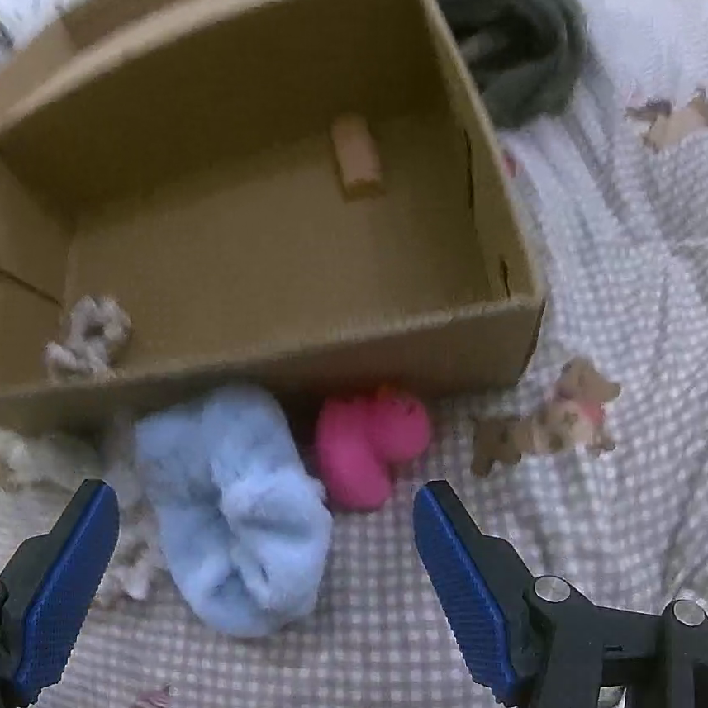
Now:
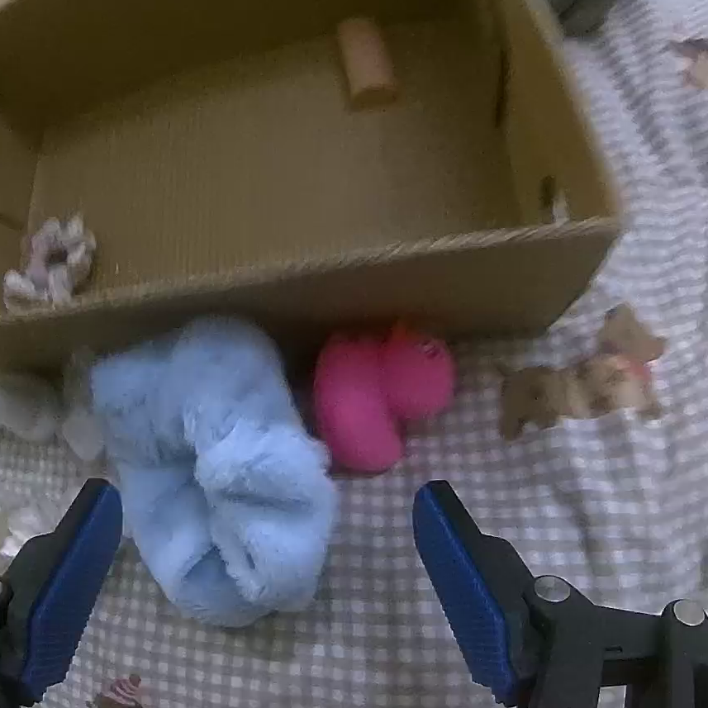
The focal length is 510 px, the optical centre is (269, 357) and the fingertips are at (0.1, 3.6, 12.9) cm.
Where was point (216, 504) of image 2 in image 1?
[236, 530]
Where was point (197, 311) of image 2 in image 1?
[219, 380]
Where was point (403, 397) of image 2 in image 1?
[388, 446]
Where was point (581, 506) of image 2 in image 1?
[539, 528]
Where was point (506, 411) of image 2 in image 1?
[477, 453]
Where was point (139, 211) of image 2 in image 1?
[165, 293]
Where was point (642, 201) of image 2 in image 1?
[601, 262]
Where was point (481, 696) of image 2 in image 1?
[462, 690]
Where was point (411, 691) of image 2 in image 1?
[401, 688]
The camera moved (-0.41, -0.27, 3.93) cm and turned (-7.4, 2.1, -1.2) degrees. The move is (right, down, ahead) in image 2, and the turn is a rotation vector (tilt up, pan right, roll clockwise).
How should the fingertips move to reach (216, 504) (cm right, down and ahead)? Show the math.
In image 1: (236, 530)
Lens distortion: too large to triangulate
Depth ~ 12.7 cm
Right of the camera ~ -1.4 cm
Down from the camera ~ 3.8 cm
From the fingertips = (right, down, depth) - fingertips = (-1.4, 3.8, 12.7) - (0.1, 3.6, 12.9) = (-1.5, 0.2, -0.2) cm
Is that point where the fingertips would close? yes
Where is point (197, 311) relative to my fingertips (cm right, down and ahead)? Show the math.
In image 1: (219, 380)
Lens distortion: small
With the camera's turn undone = (219, 380) rotated by (7.4, -2.1, 1.2) degrees = (200, 313)
Disparity in x = 200 - 197 = 3 px, too small to triangulate
Depth ~ 13.6 cm
Right of the camera = (x - centre x) * depth / focal length = (197 - 269) * 13.6 / 510 = -1.9 cm
Down from the camera = (y - centre y) * depth / focal length = (311 - 357) * 13.6 / 510 = -1.2 cm
From the fingertips = (right, down, depth) - fingertips = (-1.9, -1.2, 13.6) - (0.1, 3.6, 12.9) = (-2.0, -4.8, 0.7) cm
Is that point where the fingertips would close? no
